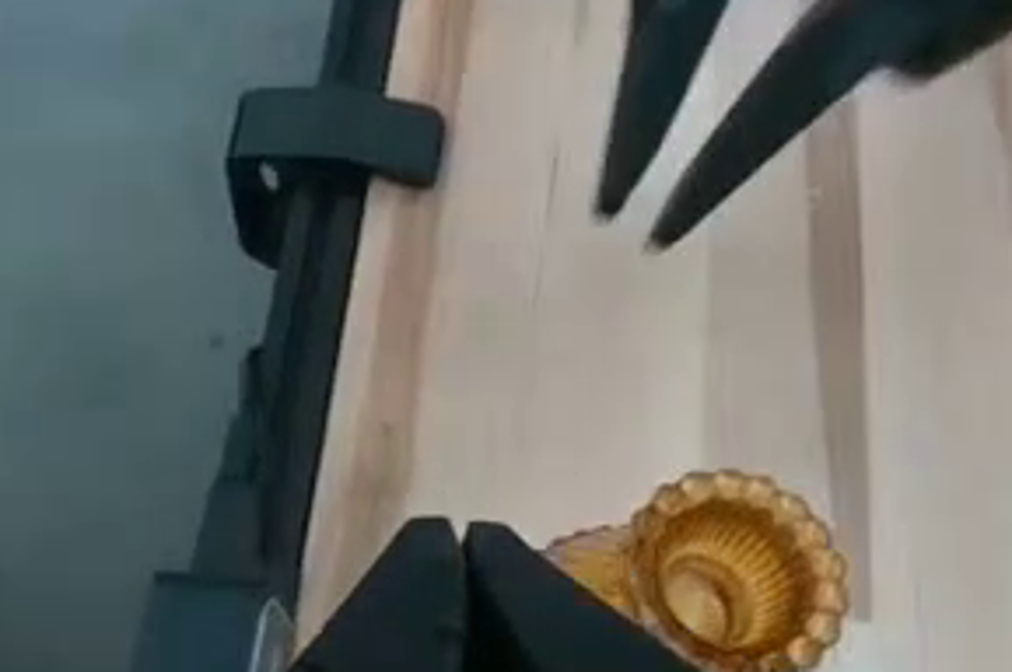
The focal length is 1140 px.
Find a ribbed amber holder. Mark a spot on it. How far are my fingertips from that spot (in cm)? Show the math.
Where the fingertips would meet: at (465, 567), depth ≈ 10.9 cm
Ribbed amber holder: at (719, 572), depth ≈ 20.1 cm
Ahead = object depth - fingertip depth = 20.1 - 10.9 = 9.2 cm
Right of the fingertips ≈ 5.4 cm
Down from the fingertips ≈ 1.7 cm
Distance = sqrt(ahead^2 + right^2 + down^2) = sqrt(9.2^2 + 5.4^2 + 1.7^2) = 10.8 cm
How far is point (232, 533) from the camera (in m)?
0.285
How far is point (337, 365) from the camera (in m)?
0.310
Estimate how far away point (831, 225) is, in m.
0.325
